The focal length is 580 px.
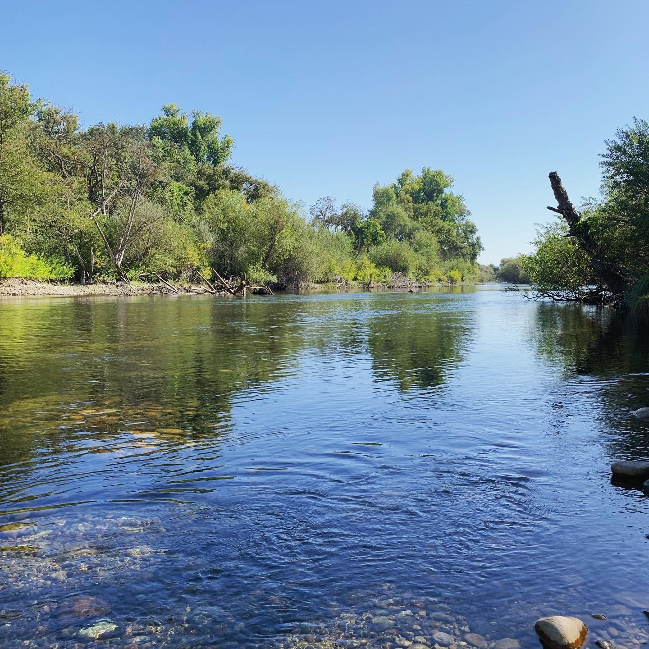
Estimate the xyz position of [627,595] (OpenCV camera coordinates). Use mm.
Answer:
(2378, 2130, 4578)

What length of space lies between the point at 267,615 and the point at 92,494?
3186 mm

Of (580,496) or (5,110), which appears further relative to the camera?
(5,110)

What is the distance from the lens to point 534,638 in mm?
4023

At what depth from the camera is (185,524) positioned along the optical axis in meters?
5.80

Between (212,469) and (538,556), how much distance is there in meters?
4.09

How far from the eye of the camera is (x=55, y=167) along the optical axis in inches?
2734

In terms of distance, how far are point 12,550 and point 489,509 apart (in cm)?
466

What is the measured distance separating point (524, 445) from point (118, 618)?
6330 mm

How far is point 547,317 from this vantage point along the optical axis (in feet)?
115

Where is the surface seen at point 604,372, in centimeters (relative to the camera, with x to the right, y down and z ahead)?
(736, 126, 1530)

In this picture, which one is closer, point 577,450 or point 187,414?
point 577,450

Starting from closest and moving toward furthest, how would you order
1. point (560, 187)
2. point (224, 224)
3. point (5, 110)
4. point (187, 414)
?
point (187, 414), point (560, 187), point (5, 110), point (224, 224)

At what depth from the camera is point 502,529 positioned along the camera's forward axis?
227 inches

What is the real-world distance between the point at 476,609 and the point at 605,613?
94cm

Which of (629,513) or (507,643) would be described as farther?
(629,513)

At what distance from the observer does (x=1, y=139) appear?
51.2 m

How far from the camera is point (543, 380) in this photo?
1439cm

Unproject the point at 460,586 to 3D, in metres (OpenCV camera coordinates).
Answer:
(1.10, 2.12, 4.73)

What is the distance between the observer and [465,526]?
5820 mm

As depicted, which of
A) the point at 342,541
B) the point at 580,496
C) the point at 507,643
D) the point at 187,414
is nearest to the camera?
the point at 507,643

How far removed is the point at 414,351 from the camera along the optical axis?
1945cm

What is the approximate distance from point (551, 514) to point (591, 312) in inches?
1377
